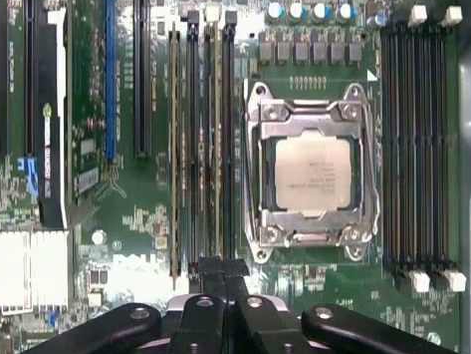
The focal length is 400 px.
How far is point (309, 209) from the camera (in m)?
0.22
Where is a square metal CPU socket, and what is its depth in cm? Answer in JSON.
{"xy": [310, 192], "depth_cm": 22.2}
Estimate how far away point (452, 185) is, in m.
0.23
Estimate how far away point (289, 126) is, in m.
0.22
